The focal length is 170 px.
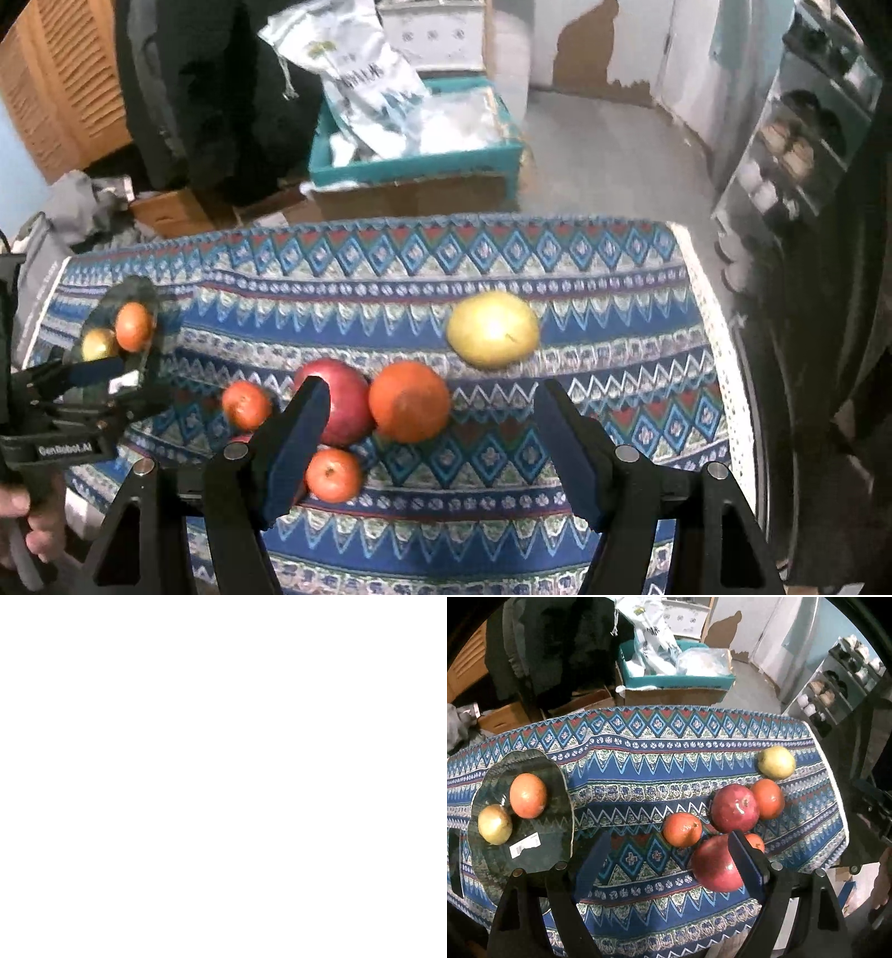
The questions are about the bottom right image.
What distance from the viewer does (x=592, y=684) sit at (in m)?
0.622

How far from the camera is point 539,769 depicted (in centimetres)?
19.8

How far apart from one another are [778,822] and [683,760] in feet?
0.703

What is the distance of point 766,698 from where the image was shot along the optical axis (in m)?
1.114

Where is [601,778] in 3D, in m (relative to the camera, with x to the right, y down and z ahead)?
(-0.089, -0.008, 0.215)

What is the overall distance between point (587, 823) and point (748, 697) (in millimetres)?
1298

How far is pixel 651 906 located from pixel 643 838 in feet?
0.294

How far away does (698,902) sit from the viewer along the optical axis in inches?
7.32

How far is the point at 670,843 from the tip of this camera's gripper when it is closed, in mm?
80

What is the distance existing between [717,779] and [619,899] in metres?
0.231

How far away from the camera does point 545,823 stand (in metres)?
0.196

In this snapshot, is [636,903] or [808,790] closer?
[636,903]

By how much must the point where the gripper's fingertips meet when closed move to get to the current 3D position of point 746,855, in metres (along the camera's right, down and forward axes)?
(0.043, 0.004, -0.049)

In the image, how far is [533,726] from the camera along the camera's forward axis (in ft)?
0.778

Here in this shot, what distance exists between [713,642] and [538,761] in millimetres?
1755

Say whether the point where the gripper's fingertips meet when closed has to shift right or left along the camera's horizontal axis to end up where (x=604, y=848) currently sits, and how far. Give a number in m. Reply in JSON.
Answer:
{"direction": "left", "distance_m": 0.039}

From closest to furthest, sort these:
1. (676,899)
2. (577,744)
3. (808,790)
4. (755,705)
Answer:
1. (676,899)
2. (577,744)
3. (808,790)
4. (755,705)

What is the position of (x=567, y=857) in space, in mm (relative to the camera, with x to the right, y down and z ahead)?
(-135, 98, 184)

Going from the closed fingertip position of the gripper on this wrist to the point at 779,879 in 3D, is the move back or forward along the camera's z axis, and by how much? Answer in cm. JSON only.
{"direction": "back", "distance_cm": 7.2}

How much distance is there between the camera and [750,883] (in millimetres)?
71

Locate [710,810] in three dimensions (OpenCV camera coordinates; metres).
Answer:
(0.064, 0.040, 0.254)

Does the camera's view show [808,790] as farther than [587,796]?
Yes

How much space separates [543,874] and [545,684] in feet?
1.759

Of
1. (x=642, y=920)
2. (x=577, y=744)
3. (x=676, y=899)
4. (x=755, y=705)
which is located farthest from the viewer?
(x=755, y=705)

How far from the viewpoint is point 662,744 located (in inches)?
10.83

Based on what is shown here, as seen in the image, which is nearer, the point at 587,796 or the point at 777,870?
the point at 777,870

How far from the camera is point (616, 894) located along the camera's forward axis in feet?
0.528
